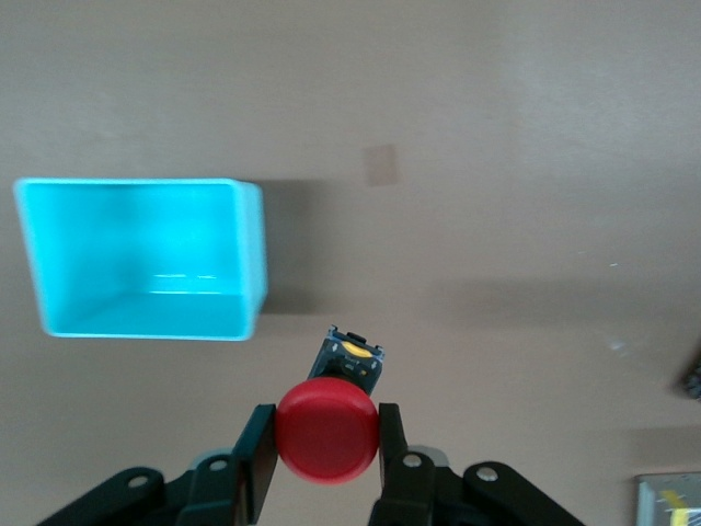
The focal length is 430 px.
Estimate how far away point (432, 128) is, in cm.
31.2
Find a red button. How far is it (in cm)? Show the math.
Position in the image: (326, 430)
Edge pixels: (326, 378), (326, 483)
Apparent span = 483 - 378 = 105 px
Actual span ~ 3.7 cm
Depth = focal length * actual span / apparent span = 430 * 3.7 / 105 = 15.2 cm
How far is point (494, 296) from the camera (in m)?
0.342
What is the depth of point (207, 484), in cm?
10.7
